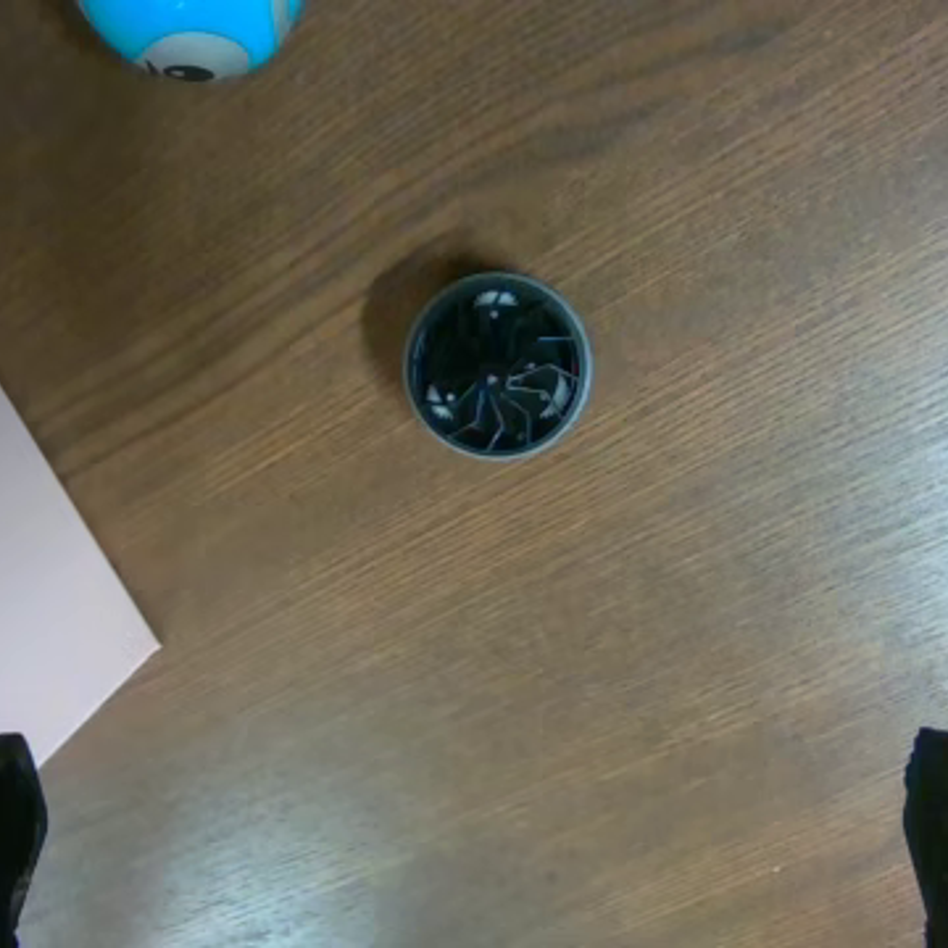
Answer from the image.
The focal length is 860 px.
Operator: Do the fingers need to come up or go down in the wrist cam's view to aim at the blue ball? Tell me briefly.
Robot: Up, in its own frame.
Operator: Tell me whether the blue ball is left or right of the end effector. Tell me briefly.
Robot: Left, judging by the image.
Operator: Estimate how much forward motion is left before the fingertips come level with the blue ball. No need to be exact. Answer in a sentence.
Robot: The blue ball is 156 mm ahead.
